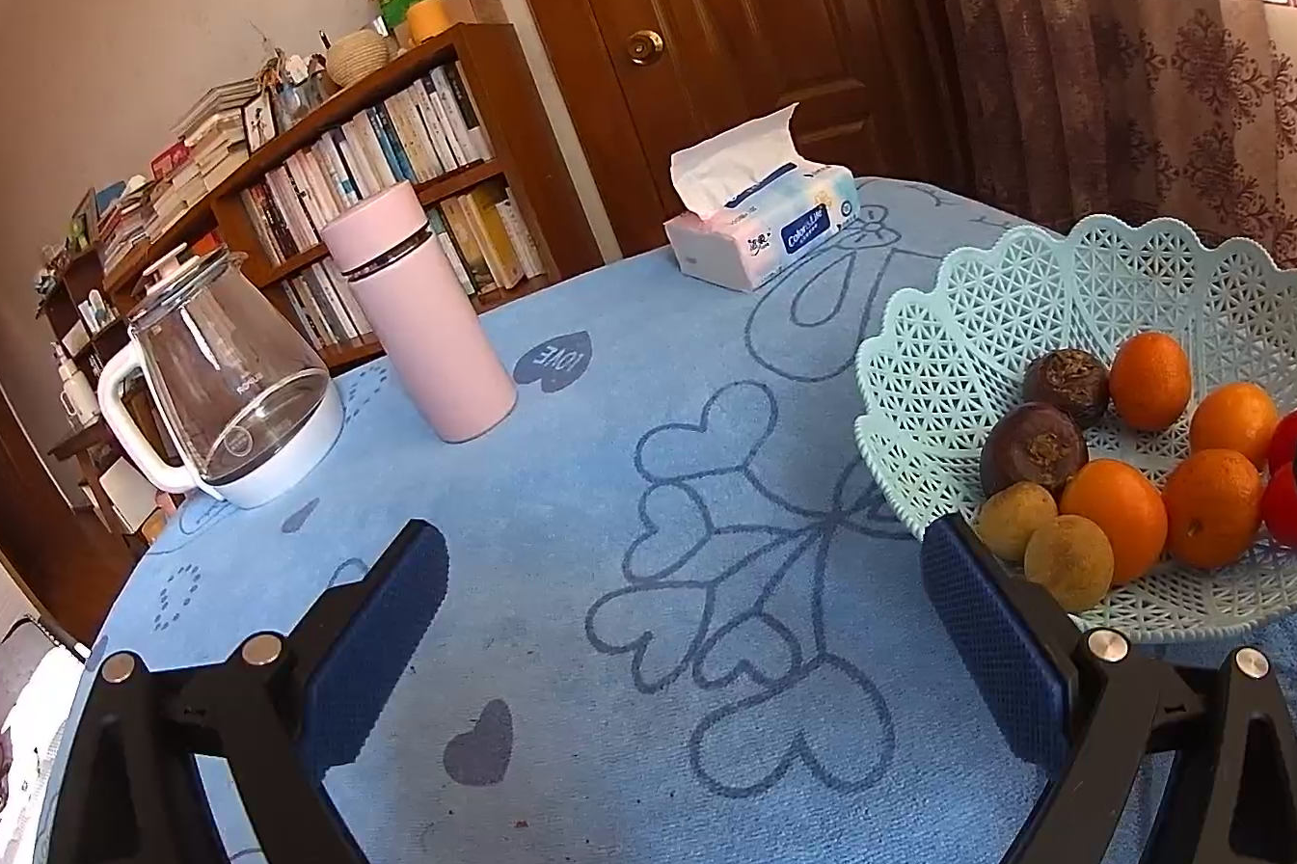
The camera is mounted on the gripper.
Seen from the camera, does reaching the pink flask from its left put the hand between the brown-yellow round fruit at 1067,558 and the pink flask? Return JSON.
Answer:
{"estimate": "no"}
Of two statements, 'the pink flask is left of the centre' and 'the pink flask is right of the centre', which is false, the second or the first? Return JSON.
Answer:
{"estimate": "the second"}
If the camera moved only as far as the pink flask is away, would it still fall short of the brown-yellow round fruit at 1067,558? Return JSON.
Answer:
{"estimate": "no"}
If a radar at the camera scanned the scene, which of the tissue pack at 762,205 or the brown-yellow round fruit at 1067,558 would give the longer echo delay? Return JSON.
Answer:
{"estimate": "the tissue pack"}
